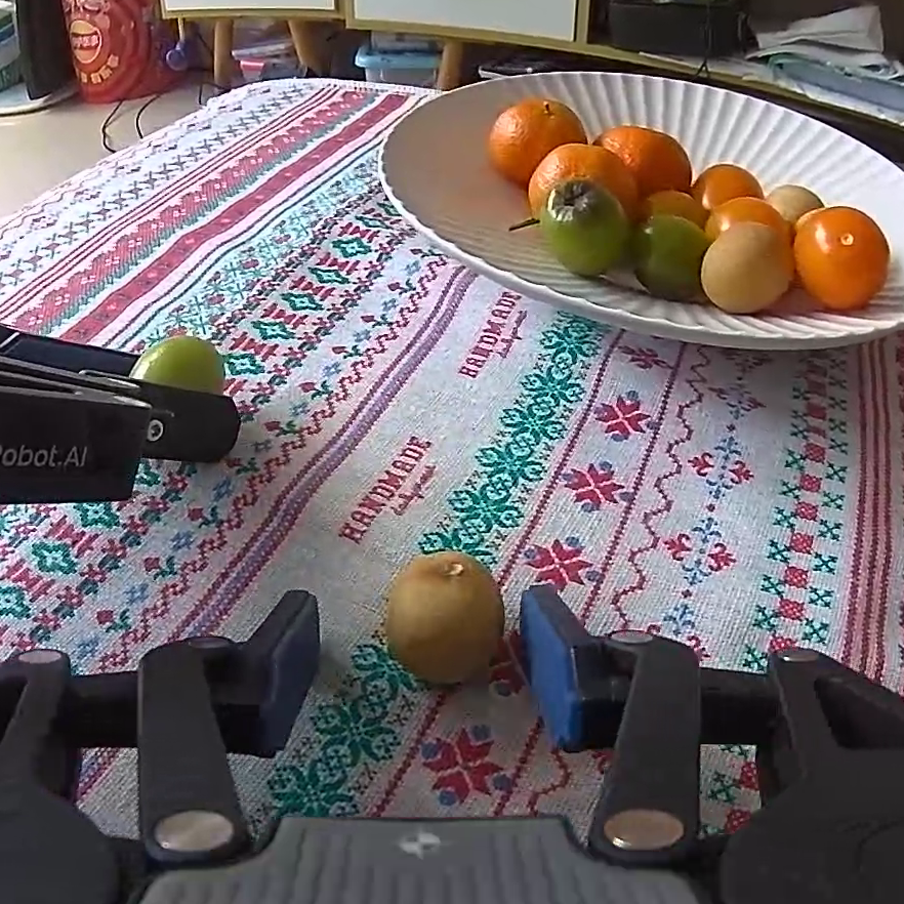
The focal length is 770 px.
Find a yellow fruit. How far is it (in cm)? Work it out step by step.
Location: (447, 617)
Opposite edges: (443, 551), (443, 687)
Size in the image = 687 − 551 = 136 px
Real size ≈ 2.1 cm
Depth = focal length × real size ÷ size in the image = 770 × 2.1 ÷ 136 = 11.9 cm
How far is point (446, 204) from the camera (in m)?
0.19
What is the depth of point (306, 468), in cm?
15.4
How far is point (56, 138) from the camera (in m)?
1.01
